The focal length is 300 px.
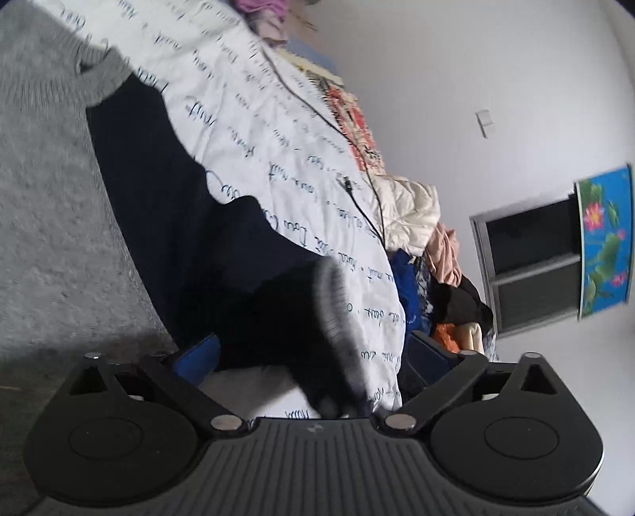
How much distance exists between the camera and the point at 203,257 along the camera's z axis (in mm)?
196

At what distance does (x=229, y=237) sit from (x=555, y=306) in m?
2.630

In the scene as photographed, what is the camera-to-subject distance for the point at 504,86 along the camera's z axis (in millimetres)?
1259

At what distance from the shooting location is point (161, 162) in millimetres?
182

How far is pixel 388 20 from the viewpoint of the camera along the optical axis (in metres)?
1.254

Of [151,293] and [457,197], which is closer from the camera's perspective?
[151,293]

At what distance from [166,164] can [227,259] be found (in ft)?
0.275

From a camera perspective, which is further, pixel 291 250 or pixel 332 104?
pixel 332 104

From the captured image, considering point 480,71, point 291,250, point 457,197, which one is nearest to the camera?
point 291,250

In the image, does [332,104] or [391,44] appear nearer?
[332,104]

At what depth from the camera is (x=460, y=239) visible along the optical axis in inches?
72.03

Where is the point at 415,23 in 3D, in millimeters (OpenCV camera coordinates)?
(595, -1384, 1221)

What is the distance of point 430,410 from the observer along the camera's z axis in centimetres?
6.3

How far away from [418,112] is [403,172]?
38.8cm

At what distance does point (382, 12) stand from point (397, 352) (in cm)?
181.2

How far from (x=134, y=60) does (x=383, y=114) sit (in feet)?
5.430

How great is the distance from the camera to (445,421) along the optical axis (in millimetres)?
56

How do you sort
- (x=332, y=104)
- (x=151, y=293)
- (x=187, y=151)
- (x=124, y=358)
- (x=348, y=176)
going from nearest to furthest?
(x=124, y=358)
(x=151, y=293)
(x=187, y=151)
(x=348, y=176)
(x=332, y=104)

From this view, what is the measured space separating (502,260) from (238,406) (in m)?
2.184

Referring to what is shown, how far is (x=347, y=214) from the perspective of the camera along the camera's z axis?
430mm

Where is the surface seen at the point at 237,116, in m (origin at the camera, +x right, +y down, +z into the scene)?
(-0.081, -0.160, 0.289)

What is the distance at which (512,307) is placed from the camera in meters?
1.958

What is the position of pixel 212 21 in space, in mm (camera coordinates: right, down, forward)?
(-127, -307, 268)
